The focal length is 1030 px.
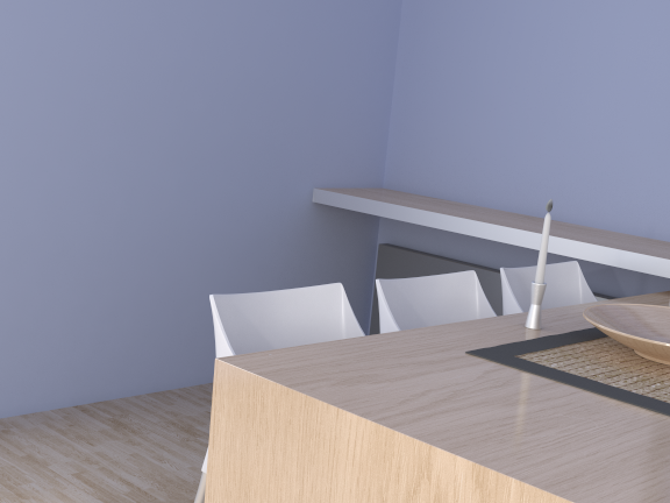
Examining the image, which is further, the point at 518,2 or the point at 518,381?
the point at 518,2

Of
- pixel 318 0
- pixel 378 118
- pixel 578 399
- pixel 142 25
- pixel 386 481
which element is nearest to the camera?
pixel 386 481

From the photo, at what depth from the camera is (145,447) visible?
3.59m

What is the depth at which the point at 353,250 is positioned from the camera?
16.1 feet

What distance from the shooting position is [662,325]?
2.72 meters

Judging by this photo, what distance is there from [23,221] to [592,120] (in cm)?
223

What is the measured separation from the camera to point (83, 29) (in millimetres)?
3711

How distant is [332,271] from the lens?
4.83 meters

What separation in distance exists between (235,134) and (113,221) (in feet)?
2.17

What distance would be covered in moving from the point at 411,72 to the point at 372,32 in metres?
0.26

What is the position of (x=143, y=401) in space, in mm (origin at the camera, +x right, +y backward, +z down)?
(-762, -4098, 596)

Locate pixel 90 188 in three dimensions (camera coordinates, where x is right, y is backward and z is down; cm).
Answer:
(-91, -384, -23)

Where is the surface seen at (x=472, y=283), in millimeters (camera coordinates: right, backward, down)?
(419, -3131, 98)

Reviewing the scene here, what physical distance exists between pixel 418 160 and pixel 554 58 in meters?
0.84

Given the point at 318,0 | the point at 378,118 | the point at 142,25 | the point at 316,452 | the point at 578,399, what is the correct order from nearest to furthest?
the point at 316,452
the point at 578,399
the point at 142,25
the point at 318,0
the point at 378,118

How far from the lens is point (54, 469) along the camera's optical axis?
10.9 feet

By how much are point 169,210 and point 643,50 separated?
6.38ft

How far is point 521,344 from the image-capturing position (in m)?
2.54

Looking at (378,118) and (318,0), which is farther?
(378,118)

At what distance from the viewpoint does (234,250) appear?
4.39 metres

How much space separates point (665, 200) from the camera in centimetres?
393

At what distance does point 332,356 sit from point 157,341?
80.9 inches

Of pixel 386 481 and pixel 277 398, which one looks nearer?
pixel 386 481
